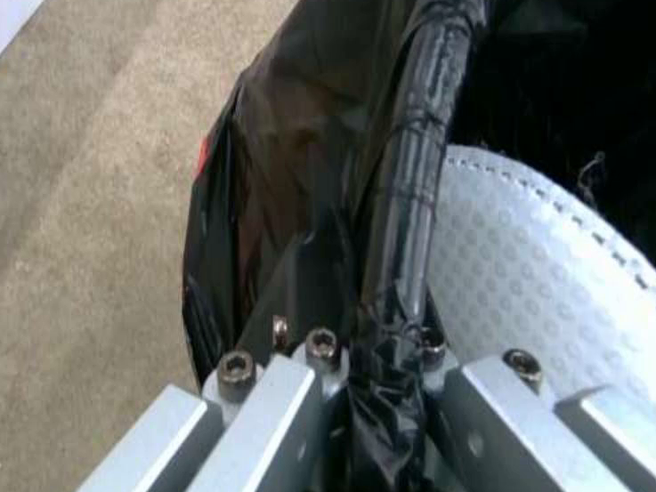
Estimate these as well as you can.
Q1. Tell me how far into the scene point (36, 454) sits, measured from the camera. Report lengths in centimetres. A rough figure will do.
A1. The z-distance from the camera to point (36, 454) is 36cm.

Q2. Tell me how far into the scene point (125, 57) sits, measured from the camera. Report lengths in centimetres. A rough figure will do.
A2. Point (125, 57) sits 55cm from the camera.

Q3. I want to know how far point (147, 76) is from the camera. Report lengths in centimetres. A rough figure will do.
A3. From the lens, point (147, 76) is about 55cm away.

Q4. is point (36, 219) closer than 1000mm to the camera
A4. Yes

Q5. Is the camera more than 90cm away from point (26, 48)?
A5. No

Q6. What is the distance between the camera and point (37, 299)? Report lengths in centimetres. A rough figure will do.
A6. Relative to the camera, point (37, 299) sits at a depth of 41cm.

